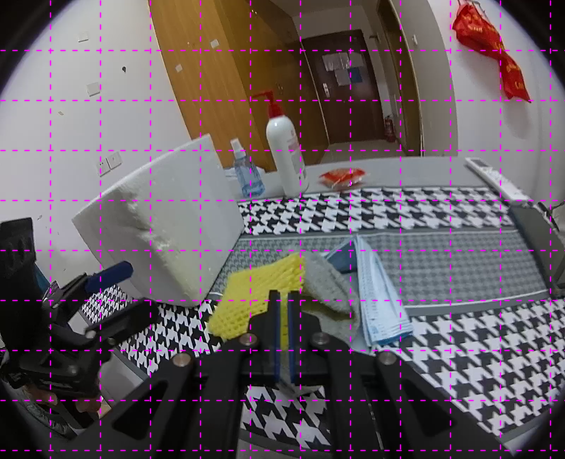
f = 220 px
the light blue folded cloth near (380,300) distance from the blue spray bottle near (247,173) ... 0.36 metres
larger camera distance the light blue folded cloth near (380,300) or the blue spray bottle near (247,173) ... The blue spray bottle
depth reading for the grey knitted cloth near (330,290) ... 0.16 metres
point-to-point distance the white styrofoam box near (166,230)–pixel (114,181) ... 1.20 metres
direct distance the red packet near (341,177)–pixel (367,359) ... 0.33 metres
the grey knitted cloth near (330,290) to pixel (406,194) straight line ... 0.24 metres
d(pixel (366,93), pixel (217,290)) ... 3.79 metres
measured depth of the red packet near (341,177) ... 0.35 metres
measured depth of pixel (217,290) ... 0.25 metres
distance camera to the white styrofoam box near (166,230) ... 0.19 metres
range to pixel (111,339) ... 0.08 metres
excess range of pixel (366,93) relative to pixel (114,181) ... 1.79 metres
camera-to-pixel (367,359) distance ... 0.07 metres
